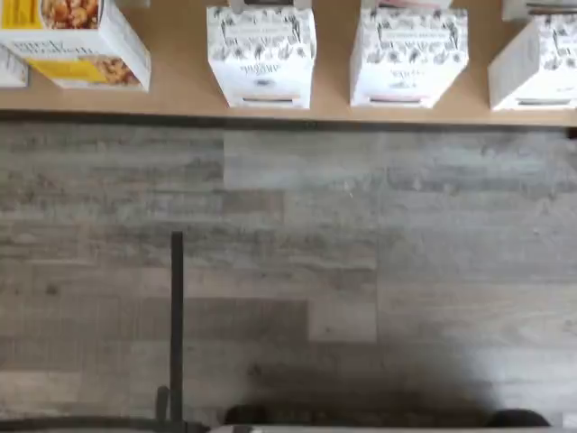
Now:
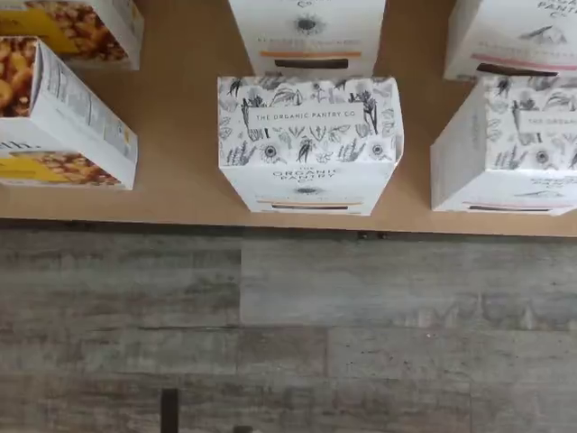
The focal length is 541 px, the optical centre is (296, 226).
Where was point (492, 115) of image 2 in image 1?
[366, 32]
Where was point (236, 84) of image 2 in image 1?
[217, 11]
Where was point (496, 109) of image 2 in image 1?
[368, 28]
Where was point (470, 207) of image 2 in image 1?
[370, 100]
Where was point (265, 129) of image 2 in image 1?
[235, 39]
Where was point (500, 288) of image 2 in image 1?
[400, 163]
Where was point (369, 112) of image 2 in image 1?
[295, 28]
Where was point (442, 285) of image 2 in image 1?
[361, 162]
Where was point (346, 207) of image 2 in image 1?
[291, 100]
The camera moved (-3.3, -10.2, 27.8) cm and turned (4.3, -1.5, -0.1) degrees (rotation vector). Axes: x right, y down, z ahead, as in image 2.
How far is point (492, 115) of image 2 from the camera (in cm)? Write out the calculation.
In image 1: (366, 32)
Lens distortion: small
With the camera's turn undone = (366, 32) rotated by (-4.3, 1.5, 0.1) degrees = (379, 76)
Disparity in x = 379 - 492 = -113 px
Pixels from centre = 379 - 296 = 83 px
Depth = (focal length * move right - pixels from centre * move ahead) / disparity = (541 * (-3.3) - 83 * 27.8) / (-113) = (-1785.3 - 2307.4) / (-113) = -4092.7 / (-113) = 36.2 cm
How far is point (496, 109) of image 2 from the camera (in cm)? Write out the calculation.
In image 1: (368, 28)
Lens distortion: small
With the camera's turn undone = (368, 28) rotated by (-4.3, 1.5, 0.1) degrees = (381, 72)
Disparity in x = 381 - 496 = -115 px
Pixels from centre = 381 - 296 = 85 px
Depth = (focal length * move right - pixels from centre * move ahead) / disparity = (541 * (-3.3) - 85 * 27.8) / (-115) = (-1785.3 - 2363) / (-115) = -4148.3 / (-115) = 36.1 cm
